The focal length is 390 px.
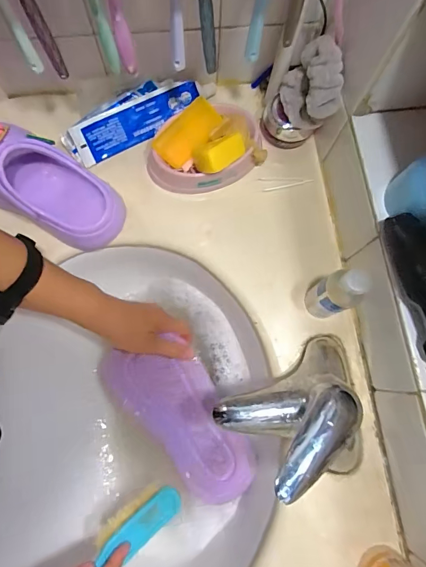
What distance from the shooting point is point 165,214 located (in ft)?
1.623

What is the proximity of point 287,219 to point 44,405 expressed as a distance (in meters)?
0.410

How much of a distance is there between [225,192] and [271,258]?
11.0cm

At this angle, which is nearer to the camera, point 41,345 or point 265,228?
point 265,228

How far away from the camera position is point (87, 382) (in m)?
0.560

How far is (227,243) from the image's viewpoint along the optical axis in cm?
48.5

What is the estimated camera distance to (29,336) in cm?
54.2

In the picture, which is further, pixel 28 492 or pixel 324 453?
pixel 28 492

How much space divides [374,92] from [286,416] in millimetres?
337

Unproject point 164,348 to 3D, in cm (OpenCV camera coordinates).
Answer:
(-6.1, 8.0, 49.8)

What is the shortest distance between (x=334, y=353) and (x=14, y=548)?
17.43 inches

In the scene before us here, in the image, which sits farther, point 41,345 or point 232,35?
point 41,345

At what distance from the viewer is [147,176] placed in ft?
1.636

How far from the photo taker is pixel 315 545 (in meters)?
0.425

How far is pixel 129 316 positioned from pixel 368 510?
0.335 m

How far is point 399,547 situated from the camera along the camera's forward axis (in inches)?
16.65

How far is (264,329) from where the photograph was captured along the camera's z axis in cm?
47.2

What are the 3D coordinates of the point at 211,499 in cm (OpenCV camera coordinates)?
(-0.2, 26.2, 50.1)

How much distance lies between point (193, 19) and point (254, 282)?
1.054 ft

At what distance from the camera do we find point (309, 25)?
0.450 metres

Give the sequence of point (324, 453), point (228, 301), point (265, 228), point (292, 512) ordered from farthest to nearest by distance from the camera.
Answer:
1. point (228, 301)
2. point (265, 228)
3. point (292, 512)
4. point (324, 453)

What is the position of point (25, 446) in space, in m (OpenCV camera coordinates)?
(-0.244, 0.210, 0.522)

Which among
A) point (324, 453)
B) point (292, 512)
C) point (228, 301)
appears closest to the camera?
point (324, 453)
